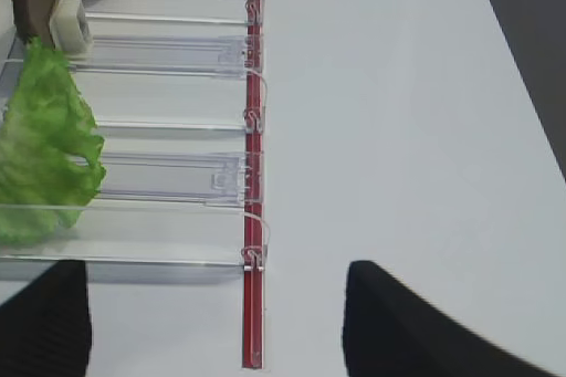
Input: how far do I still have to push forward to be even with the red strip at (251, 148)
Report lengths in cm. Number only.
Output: 24.2
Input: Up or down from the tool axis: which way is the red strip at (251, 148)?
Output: down
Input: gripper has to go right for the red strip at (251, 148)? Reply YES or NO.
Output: YES
